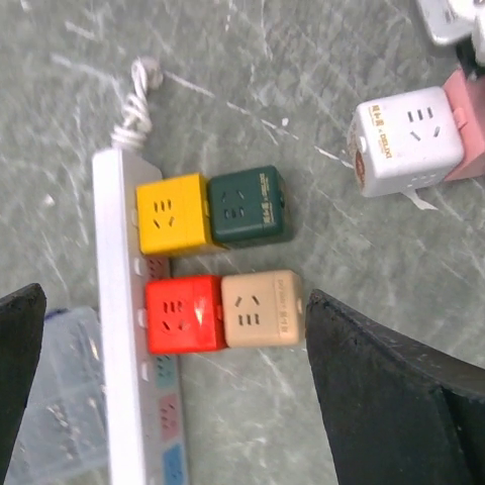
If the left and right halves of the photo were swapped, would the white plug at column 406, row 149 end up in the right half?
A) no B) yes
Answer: A
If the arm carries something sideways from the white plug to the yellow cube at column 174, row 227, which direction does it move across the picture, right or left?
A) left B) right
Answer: A
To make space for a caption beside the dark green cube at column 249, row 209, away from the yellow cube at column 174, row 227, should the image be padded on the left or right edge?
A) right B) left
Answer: A
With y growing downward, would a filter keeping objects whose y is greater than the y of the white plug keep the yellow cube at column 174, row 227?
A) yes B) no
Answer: A
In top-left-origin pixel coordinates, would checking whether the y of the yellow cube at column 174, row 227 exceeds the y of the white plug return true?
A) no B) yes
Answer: B
